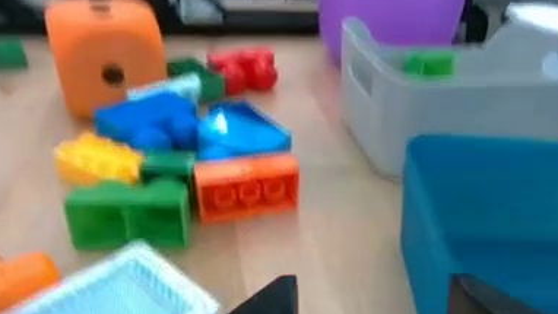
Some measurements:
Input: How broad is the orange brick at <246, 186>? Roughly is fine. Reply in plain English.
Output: It's about 4 centimeters across.
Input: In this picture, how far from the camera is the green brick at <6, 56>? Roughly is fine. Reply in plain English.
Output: Roughly 45 centimeters.
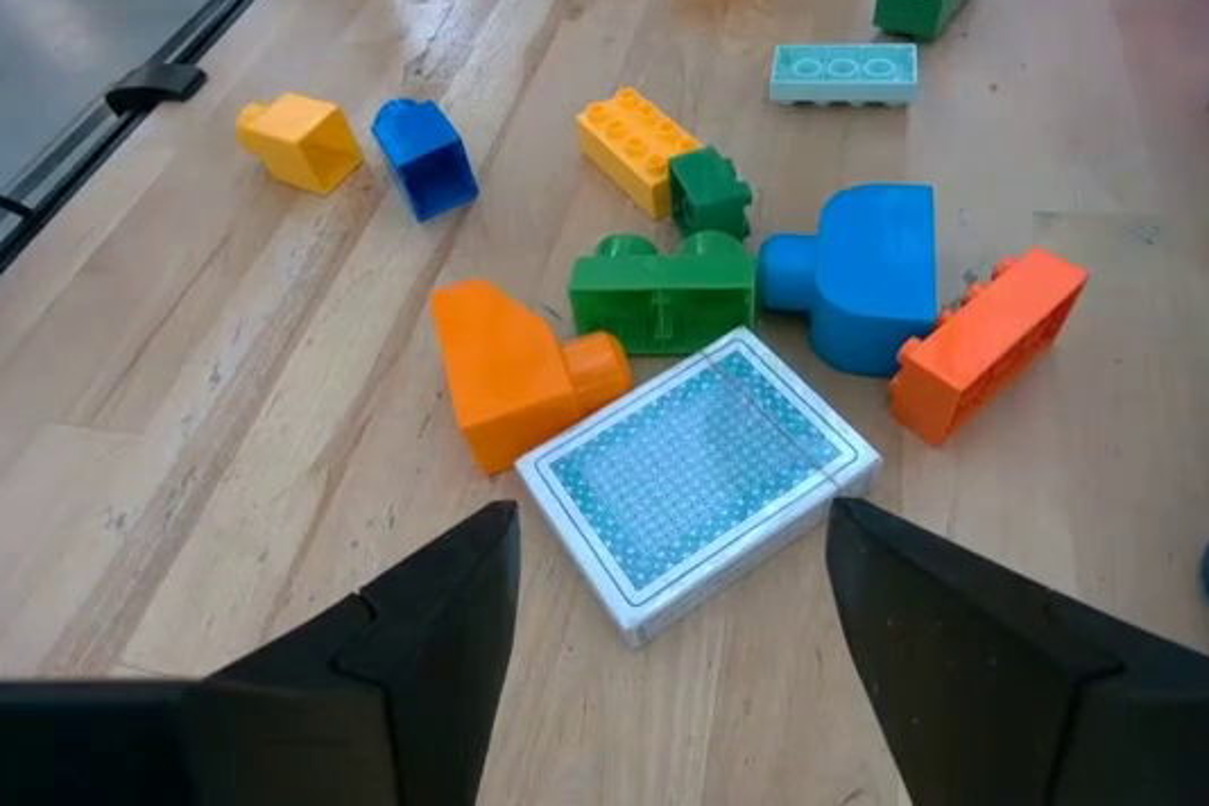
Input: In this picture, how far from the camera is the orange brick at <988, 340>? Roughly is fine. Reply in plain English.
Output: Roughly 22 centimeters.
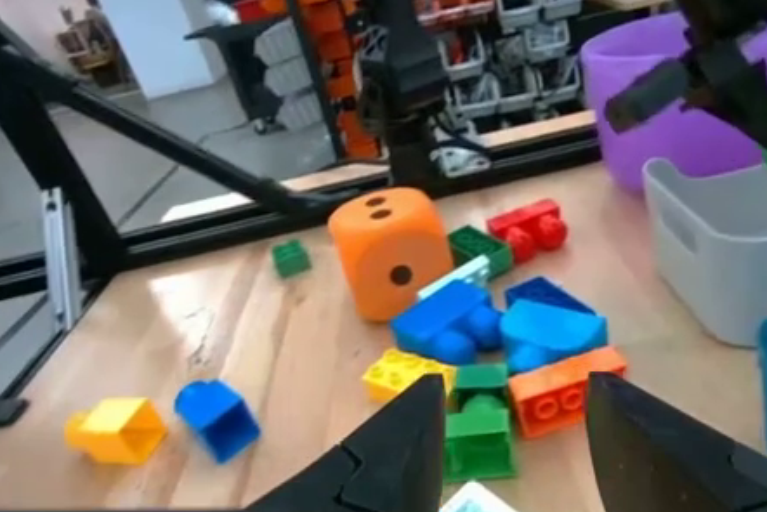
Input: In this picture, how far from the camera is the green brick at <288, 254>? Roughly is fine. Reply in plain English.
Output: Roughly 54 centimeters.
